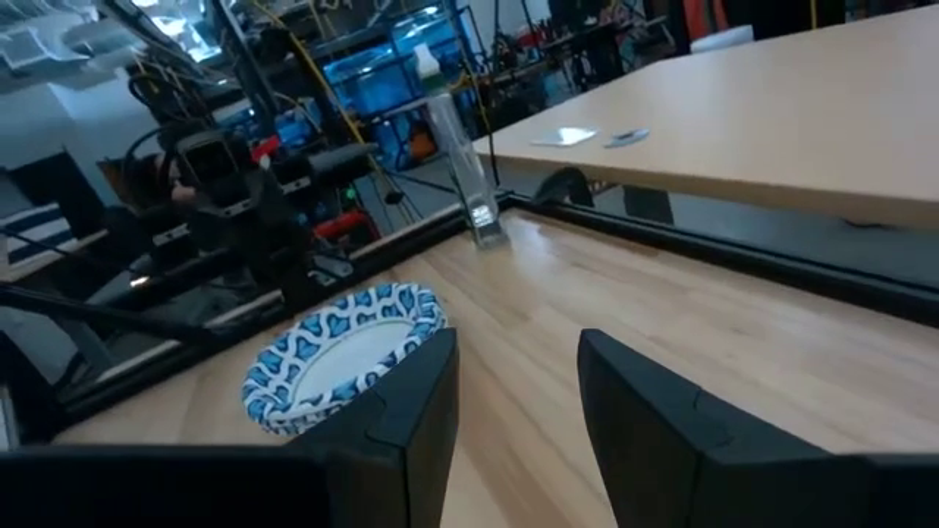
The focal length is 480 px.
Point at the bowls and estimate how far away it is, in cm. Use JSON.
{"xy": [345, 360], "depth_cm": 46.1}
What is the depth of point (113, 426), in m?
0.58
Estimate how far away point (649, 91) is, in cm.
108.2
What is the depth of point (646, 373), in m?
0.08
